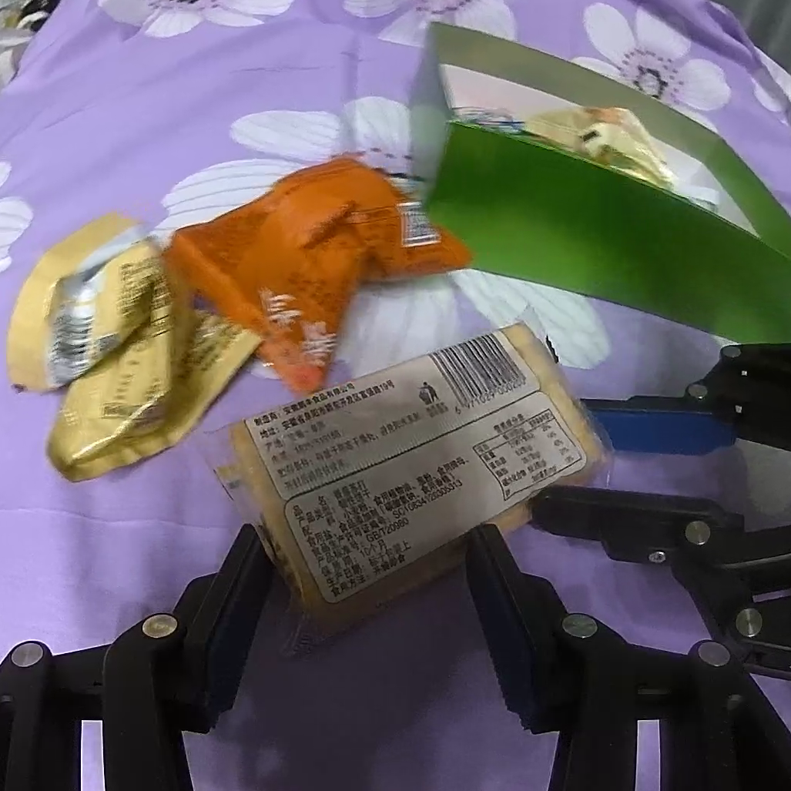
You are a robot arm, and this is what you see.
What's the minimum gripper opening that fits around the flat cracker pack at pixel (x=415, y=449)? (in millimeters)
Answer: It's about 48 mm across.
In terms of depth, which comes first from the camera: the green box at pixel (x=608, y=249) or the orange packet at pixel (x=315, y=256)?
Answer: The orange packet.
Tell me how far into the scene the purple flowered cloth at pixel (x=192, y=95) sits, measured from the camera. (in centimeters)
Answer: I'd say 25.3 cm.
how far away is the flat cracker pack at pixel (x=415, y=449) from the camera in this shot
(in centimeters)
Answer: Close to 11.9 cm.
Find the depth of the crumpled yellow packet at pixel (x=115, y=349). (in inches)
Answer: About 4.7 in.
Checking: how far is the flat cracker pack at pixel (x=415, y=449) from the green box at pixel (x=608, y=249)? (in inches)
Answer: Straight line: 5.7 in.
